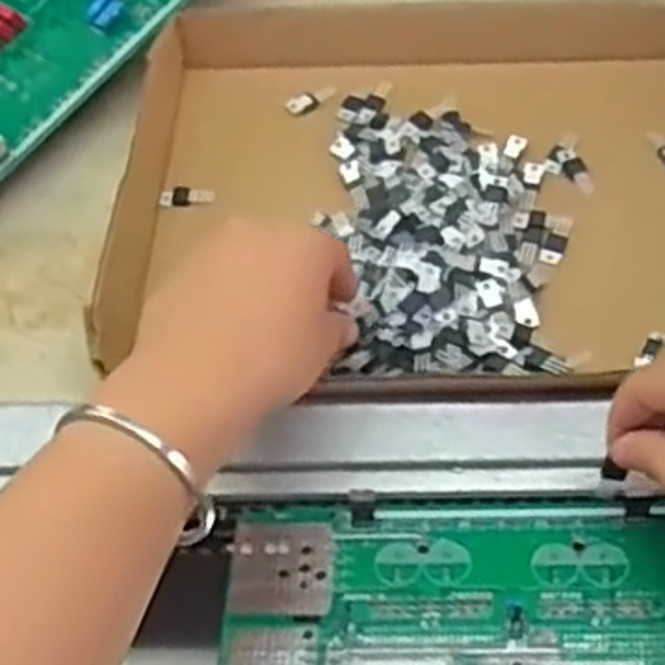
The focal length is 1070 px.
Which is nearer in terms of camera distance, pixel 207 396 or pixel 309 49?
pixel 207 396

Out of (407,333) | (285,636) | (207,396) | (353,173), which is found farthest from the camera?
(353,173)

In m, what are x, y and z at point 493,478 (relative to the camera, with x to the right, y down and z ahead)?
(0.066, 0.060, 0.435)

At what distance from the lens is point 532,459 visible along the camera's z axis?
436mm

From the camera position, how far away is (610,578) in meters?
0.41

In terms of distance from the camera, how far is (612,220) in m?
0.52

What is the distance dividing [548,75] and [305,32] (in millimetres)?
140

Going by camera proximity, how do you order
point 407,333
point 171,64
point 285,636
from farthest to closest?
point 171,64, point 407,333, point 285,636

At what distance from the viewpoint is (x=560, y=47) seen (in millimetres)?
594

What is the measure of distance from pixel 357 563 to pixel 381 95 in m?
0.28

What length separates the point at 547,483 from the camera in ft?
1.42

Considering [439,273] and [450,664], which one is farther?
[439,273]

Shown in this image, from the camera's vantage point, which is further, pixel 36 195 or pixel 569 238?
pixel 36 195

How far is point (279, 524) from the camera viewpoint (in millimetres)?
441

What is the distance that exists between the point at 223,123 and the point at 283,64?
0.171 feet

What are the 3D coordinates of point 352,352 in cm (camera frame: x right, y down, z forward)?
(0.9, 0.9, 46.6)

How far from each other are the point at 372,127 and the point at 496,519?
239 millimetres

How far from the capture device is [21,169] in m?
0.59

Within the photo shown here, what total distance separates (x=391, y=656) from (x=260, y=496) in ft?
0.28

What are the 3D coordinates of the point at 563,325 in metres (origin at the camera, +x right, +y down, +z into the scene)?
(0.105, -0.003, 0.482)

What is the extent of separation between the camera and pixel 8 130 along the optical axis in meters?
0.59

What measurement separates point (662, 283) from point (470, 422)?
4.94 inches

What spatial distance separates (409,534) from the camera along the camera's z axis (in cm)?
42.9
